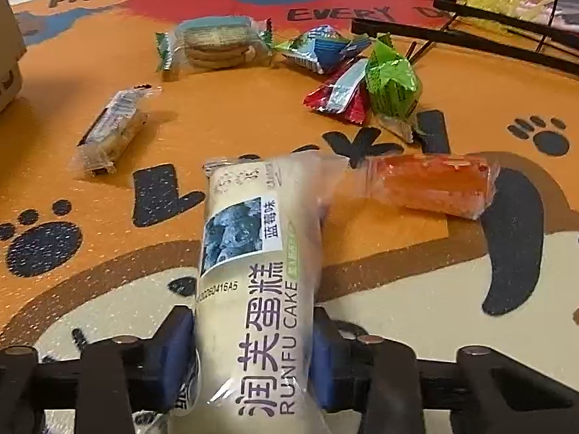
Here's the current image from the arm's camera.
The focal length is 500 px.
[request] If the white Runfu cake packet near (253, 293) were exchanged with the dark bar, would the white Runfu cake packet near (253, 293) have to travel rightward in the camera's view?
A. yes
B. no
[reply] B. no
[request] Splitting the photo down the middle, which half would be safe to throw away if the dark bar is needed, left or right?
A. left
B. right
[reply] B. right
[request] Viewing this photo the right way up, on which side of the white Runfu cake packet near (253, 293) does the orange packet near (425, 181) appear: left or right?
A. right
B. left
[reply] A. right
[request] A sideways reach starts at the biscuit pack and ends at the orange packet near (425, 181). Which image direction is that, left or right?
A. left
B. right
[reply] B. right
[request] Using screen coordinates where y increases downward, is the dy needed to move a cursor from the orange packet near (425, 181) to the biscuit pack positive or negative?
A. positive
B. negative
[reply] B. negative
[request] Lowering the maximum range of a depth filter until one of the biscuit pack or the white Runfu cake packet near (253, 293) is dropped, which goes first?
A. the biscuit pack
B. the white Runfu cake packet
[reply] A. the biscuit pack
